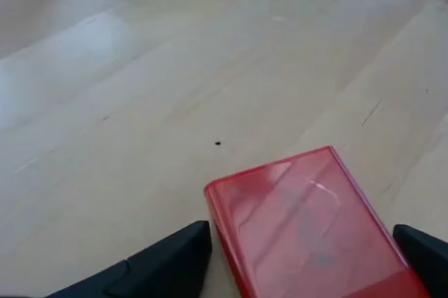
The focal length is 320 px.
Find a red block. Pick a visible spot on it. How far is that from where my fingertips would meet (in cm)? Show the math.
Where the fingertips would meet: pixel (299, 236), depth ≈ 11.0 cm
Red block: pixel (311, 246), depth ≈ 8.4 cm
Forward = object depth - fingertip depth = 8.4 - 11.0 = -2.6 cm
Right of the fingertips ≈ 0.1 cm
Down from the fingertips ≈ -0.2 cm
Distance = √(forward² + right² + down²) = √((-2.6)² + 0.1² + (-0.2)²) = 2.6 cm
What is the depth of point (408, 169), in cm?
13.4
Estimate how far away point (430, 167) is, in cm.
13.5
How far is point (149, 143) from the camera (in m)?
0.131
